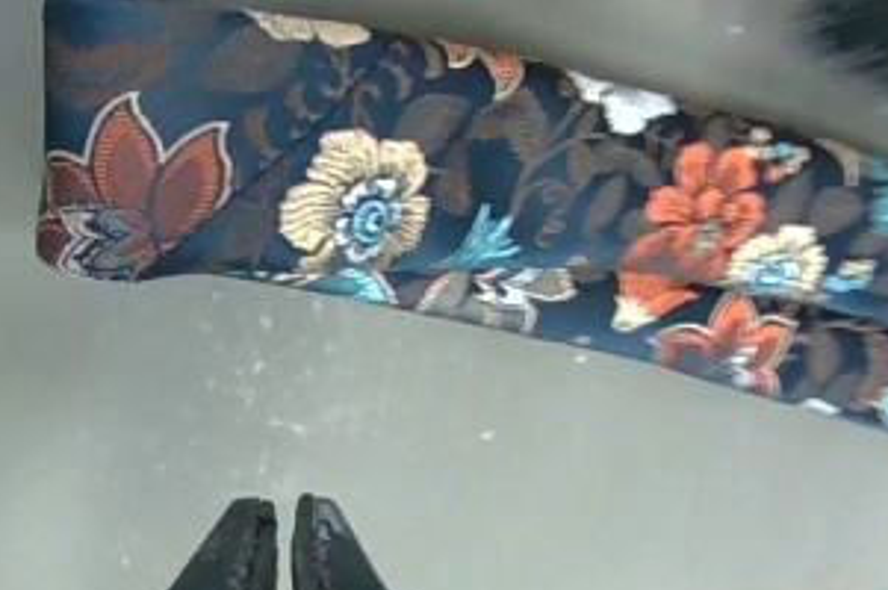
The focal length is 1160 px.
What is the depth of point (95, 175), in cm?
14.1
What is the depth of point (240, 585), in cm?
11.0
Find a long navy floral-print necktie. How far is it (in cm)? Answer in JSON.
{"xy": [452, 181], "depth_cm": 16.4}
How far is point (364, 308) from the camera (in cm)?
19.5
